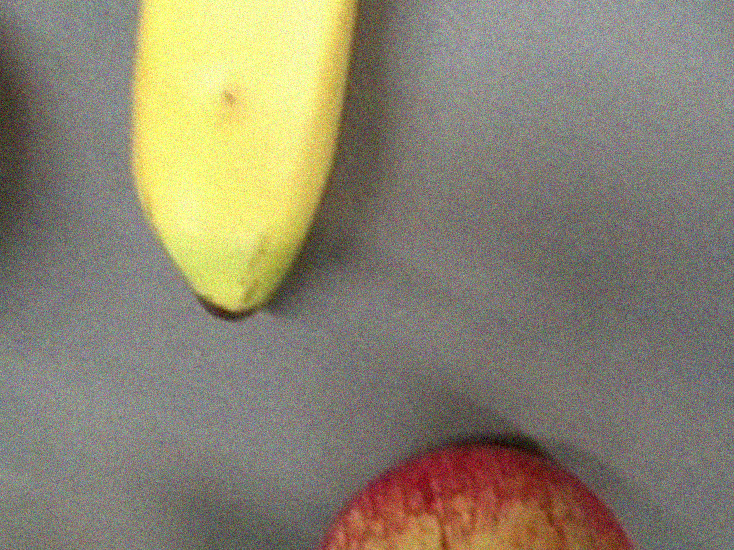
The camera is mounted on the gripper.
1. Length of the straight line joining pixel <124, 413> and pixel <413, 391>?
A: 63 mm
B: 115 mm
A
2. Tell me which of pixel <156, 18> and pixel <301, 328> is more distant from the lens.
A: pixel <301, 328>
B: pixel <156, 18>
A
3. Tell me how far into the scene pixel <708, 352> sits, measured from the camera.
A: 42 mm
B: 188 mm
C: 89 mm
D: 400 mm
B
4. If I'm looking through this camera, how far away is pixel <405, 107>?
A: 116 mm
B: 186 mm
B
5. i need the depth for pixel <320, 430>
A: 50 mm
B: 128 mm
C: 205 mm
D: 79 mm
C
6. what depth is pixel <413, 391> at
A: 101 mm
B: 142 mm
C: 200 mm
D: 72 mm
C
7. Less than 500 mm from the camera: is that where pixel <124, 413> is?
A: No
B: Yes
B
